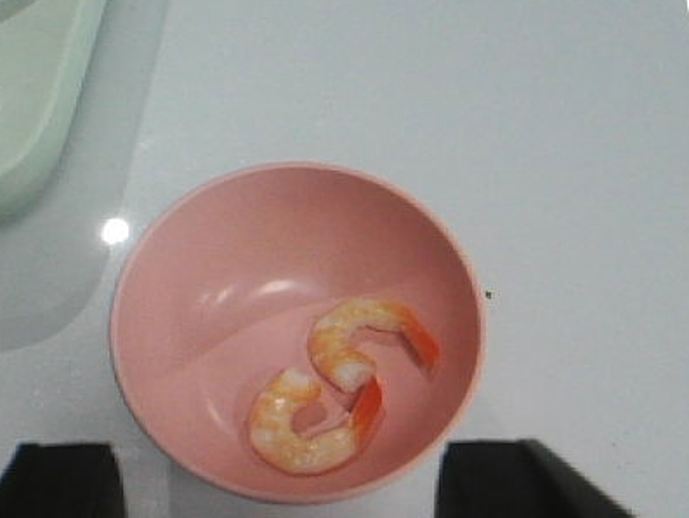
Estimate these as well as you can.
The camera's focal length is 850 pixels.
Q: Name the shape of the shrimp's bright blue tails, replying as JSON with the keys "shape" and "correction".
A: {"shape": null, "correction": "The shrimp's tails are orange-red, not bright blue."}
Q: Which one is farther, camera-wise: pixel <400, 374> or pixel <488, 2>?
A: pixel <488, 2>
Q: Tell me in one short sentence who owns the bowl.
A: The photo can't show who owns the bowl.
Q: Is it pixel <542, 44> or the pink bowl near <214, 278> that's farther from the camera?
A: pixel <542, 44>
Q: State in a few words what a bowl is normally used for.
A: Holding or serving food
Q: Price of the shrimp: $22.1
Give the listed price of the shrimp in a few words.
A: $22.1
